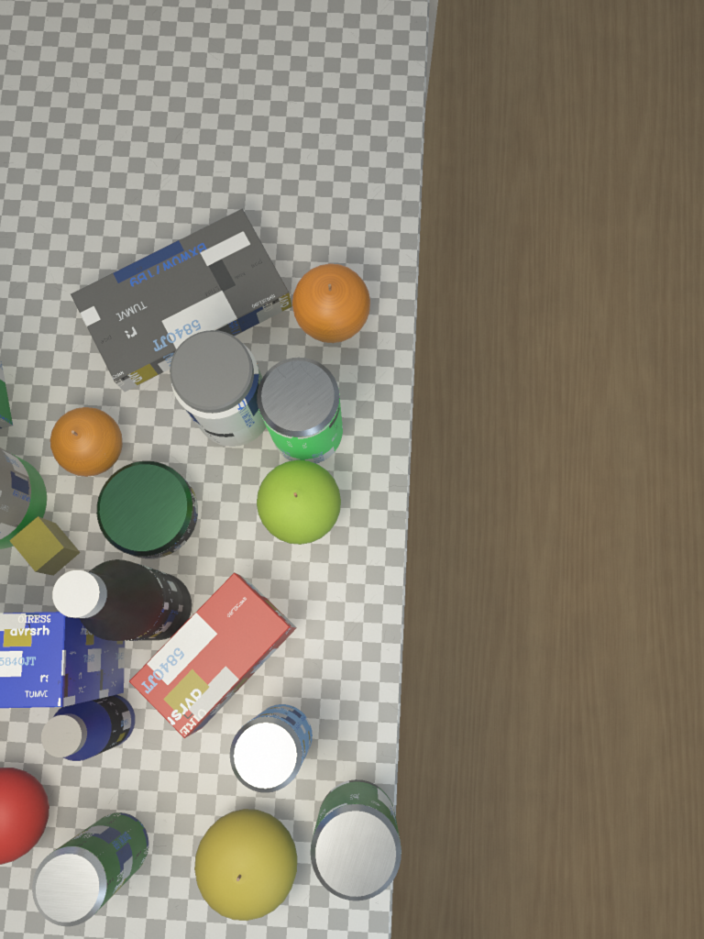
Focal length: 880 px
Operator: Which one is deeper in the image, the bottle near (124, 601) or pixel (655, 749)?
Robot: pixel (655, 749)
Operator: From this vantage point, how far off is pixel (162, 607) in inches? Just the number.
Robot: 26.7
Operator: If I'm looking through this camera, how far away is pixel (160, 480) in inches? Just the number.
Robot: 30.6
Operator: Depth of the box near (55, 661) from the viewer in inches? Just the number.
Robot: 24.5
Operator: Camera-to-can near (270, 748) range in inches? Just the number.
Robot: 25.1
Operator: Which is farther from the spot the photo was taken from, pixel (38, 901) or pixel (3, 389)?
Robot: pixel (3, 389)
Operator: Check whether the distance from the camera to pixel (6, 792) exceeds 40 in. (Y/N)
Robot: N
